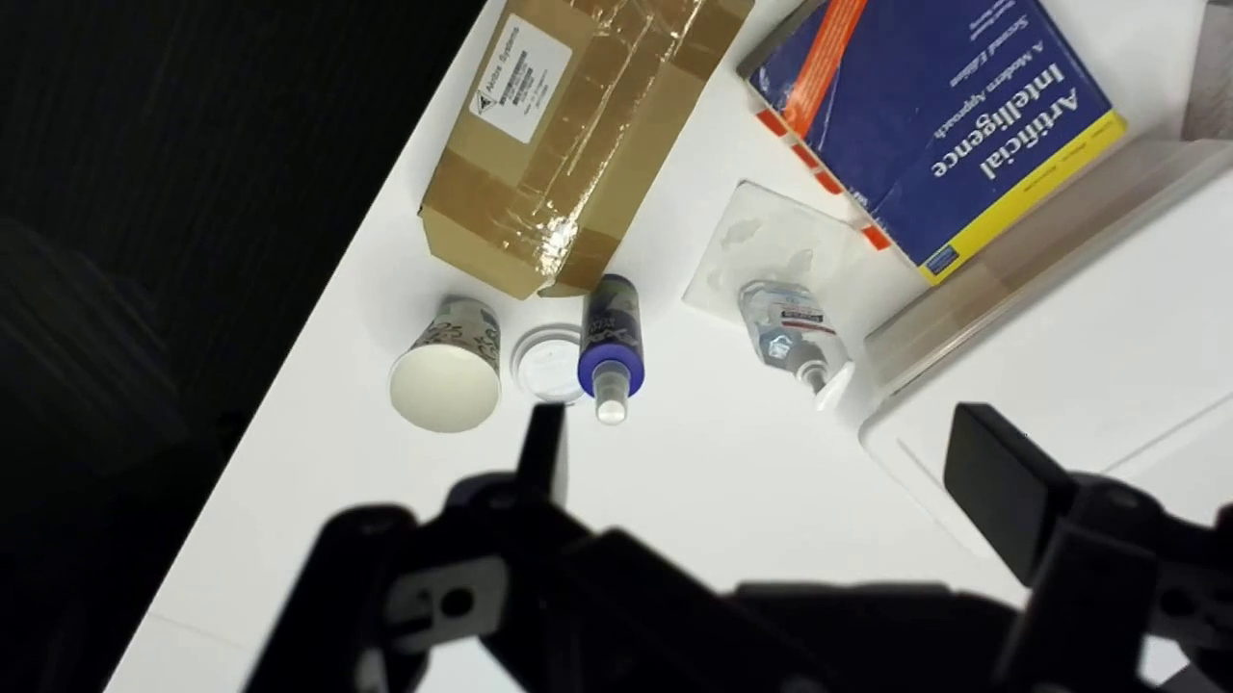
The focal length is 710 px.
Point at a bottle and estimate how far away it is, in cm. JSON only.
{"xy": [610, 357], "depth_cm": 52.6}
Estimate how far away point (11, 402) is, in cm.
161.2
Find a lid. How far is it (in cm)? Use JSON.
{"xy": [545, 352], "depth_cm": 65.9}
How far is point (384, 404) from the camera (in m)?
0.695
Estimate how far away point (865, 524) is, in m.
0.792
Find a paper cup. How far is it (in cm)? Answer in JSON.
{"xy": [447, 373], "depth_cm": 55.3}
